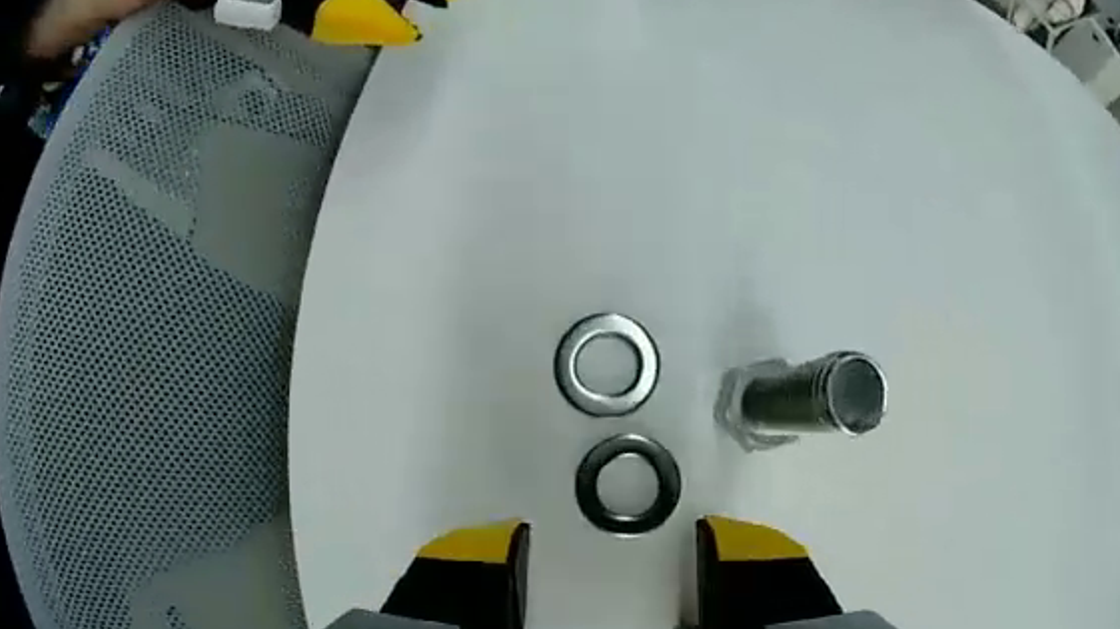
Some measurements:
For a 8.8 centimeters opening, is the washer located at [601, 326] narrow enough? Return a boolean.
true
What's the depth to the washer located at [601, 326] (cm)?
14.9 centimeters
